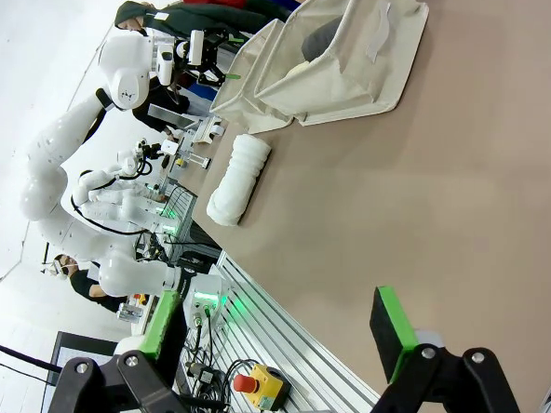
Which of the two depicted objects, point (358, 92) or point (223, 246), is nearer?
point (358, 92)

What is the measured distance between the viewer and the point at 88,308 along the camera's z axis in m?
4.144

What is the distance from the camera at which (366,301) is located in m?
0.359

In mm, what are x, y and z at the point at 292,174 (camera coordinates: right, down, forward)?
(32, -61, 636)

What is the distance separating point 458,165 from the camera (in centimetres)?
31.6

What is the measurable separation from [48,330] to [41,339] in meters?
0.191

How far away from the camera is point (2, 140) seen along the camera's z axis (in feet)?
11.324

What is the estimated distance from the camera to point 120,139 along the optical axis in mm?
4183

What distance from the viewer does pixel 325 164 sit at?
21.57 inches

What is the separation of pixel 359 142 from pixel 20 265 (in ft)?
17.095

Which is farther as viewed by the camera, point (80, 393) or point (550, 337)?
point (550, 337)

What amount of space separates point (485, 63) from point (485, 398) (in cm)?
38.1

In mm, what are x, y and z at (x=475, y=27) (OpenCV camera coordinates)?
(261, -238, 344)

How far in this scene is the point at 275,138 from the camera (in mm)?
782

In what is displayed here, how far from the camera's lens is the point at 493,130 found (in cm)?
28.6

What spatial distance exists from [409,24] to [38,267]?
16.546 ft

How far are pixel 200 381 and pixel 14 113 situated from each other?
457.5 centimetres

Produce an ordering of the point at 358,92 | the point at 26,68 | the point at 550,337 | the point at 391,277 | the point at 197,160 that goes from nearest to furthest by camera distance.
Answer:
1. the point at 550,337
2. the point at 391,277
3. the point at 358,92
4. the point at 197,160
5. the point at 26,68

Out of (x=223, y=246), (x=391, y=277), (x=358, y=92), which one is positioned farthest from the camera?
(x=223, y=246)

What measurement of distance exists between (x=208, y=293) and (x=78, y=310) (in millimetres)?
4101

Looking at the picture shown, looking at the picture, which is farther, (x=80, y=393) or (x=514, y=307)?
(x=514, y=307)

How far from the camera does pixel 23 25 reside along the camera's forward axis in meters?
3.301

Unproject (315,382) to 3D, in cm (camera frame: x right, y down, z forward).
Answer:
(7.3, 33.0, 57.1)
